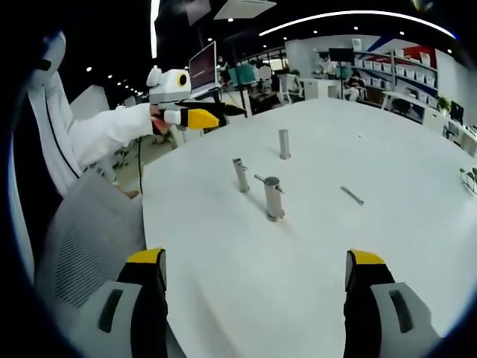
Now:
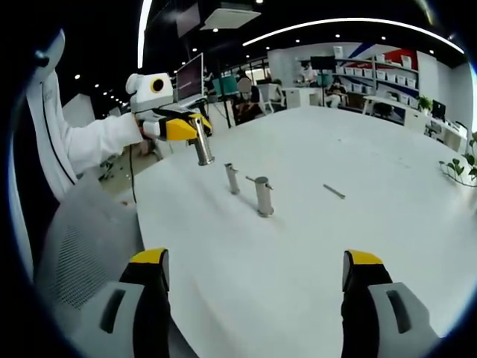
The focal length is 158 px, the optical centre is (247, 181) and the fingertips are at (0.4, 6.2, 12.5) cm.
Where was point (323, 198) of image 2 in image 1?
[338, 202]
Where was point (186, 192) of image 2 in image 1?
[194, 186]
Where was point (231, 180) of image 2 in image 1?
[240, 178]
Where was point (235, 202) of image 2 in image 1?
[243, 201]
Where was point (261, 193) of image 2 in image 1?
[271, 195]
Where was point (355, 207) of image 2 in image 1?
[372, 215]
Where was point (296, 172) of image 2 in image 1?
[311, 171]
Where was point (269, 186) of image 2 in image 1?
[279, 189]
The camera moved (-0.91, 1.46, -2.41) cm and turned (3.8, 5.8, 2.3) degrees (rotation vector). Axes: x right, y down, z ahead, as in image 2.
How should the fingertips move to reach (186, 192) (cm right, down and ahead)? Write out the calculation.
Match in image 1: (194, 186)
Lens distortion: too large to triangulate
Depth by eye ≈ 34.4 cm
Right of the camera ≈ -14.1 cm
Down from the camera ≈ 2.3 cm
From the fingertips = (right, down, depth) − fingertips = (-14.1, 2.3, 34.4) − (0.4, 6.2, 12.5) = (-14.5, -3.9, 21.9) cm
If I closed now, would that point be between the fingertips? no
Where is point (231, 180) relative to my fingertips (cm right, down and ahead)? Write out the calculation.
Match in image 1: (240, 178)
Lens distortion: small
Without the rotation = (240, 178) rotated by (-3.8, -5.8, -2.3) degrees = (224, 189)
Disparity in y = 189 − 180 = 9 px, too small to triangulate
Depth by eye ≈ 29.0 cm
Right of the camera = (x − centre x) × depth / focal length = (231 − 247) × 29.0 / 158 = -2.9 cm
Down from the camera = (y − centre y) × depth / focal length = (180 − 181) × 29.0 / 158 = -0.2 cm
From the fingertips = (right, down, depth) − fingertips = (-2.9, -0.2, 29.0) − (0.4, 6.2, 12.5) = (-3.3, -6.4, 16.5) cm
If I closed now, would that point be between the fingertips? no
